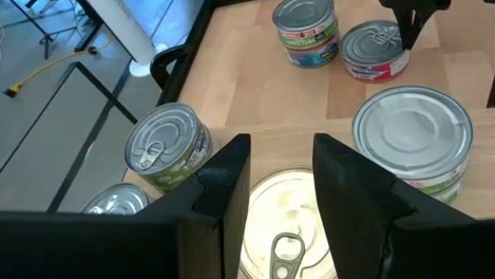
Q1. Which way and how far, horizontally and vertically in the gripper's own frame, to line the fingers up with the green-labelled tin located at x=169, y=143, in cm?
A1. Go 9.3 cm left and 11.0 cm down.

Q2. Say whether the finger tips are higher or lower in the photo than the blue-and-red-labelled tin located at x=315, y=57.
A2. The finger tips are lower in the photo.

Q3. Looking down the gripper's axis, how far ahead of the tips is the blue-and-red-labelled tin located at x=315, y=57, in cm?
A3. 36.7 cm forward.

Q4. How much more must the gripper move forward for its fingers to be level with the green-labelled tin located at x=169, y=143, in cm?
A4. 20.8 cm in the pointing direction.

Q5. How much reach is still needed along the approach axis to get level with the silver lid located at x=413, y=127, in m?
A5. 0.141 m ahead.

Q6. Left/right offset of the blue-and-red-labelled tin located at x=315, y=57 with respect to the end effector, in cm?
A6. From here, 7.7 cm right.

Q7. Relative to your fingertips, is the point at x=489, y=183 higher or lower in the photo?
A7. The point at x=489, y=183 is lower in the photo.

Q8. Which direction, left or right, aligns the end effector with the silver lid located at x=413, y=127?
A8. My answer: right.

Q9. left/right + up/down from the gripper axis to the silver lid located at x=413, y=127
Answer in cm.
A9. The gripper should go 11.4 cm right and 5.9 cm down.

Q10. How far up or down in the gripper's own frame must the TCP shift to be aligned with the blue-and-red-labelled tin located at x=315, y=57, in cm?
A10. The gripper should go 6.2 cm down.

